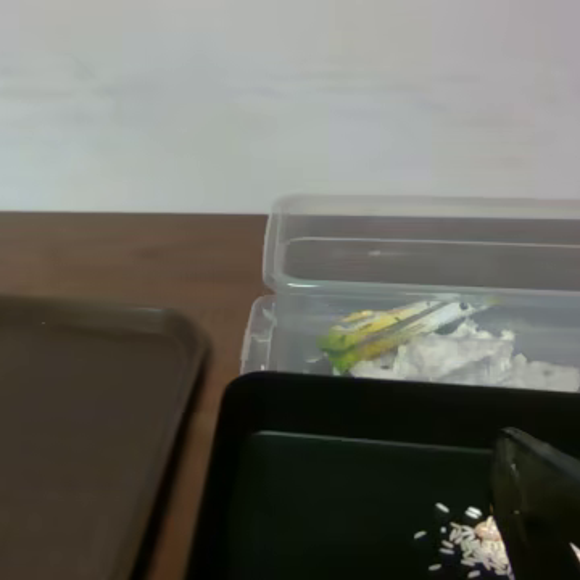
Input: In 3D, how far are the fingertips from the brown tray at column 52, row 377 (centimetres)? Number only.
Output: 30.3
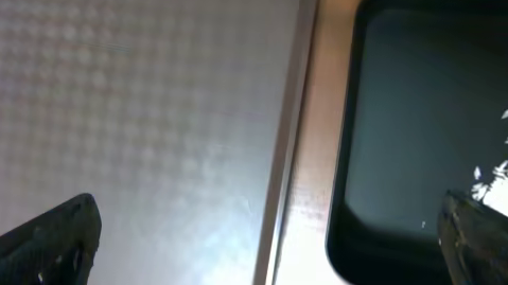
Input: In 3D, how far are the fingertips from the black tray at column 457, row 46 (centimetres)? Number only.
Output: 20.0
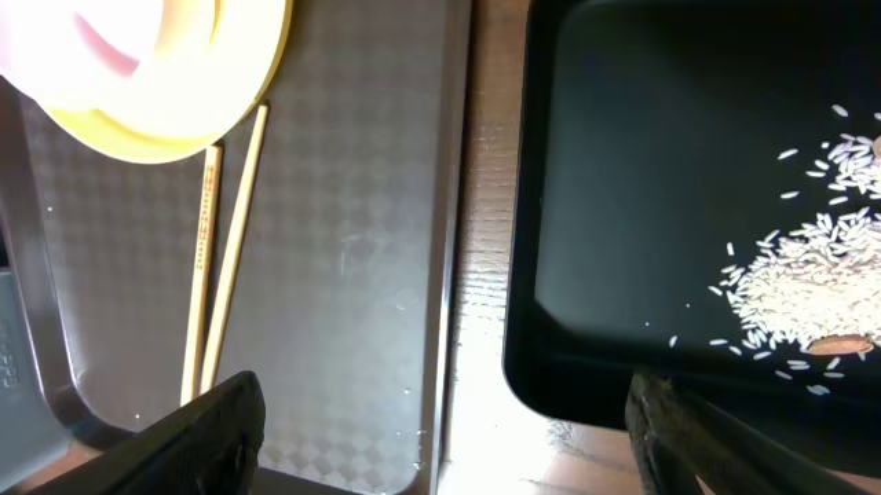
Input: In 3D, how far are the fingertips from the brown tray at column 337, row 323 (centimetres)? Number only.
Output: 17.3
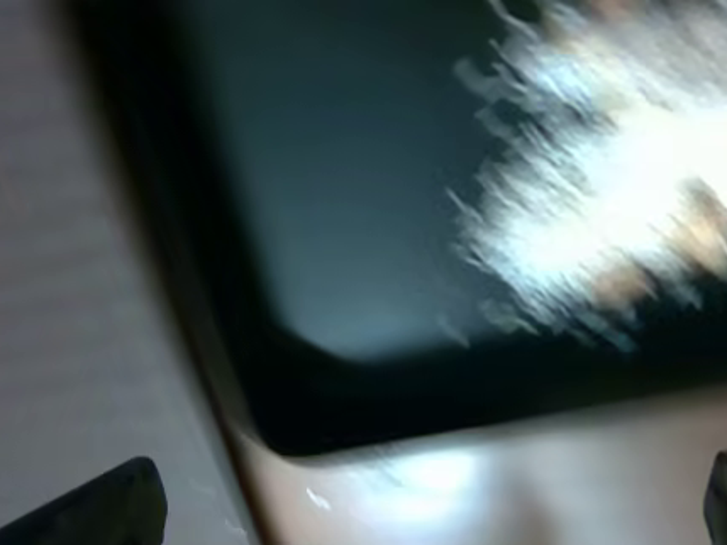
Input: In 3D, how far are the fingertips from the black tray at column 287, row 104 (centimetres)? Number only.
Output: 15.8
